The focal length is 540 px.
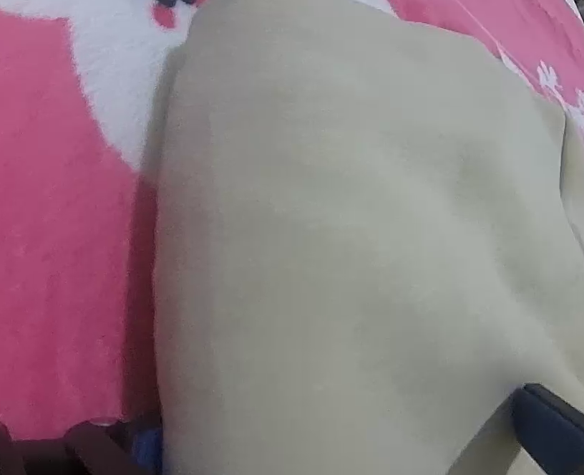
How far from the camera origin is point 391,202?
5.20 inches

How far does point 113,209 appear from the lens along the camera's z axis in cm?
13.9

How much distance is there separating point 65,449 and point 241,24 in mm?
116

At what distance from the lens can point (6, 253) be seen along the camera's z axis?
0.384 ft

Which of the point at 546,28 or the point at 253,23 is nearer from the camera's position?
the point at 253,23

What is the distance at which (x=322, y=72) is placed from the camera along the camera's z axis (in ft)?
0.460

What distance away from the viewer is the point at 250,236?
0.118 m

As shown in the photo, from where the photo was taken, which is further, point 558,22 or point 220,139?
point 558,22

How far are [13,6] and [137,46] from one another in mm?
44

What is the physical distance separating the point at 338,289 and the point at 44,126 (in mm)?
90

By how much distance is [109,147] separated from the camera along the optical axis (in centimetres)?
14.4

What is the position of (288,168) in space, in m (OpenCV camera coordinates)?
(-0.001, -0.016, 0.124)

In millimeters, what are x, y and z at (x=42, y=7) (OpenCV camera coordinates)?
(-79, -71, 143)

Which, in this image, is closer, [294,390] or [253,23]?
[294,390]

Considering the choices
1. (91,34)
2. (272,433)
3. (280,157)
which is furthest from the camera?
(91,34)

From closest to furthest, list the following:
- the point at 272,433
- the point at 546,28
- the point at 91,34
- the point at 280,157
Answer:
the point at 272,433 < the point at 280,157 < the point at 91,34 < the point at 546,28

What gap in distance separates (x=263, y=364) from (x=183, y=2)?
0.446 ft

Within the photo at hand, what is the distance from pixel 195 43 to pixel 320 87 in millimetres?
40

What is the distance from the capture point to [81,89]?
0.472 feet

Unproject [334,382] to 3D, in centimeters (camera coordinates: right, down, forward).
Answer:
(0.9, 3.1, 11.2)

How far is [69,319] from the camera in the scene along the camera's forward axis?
0.122 m

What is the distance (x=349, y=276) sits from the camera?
0.394 ft

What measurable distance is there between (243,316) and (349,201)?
37 millimetres
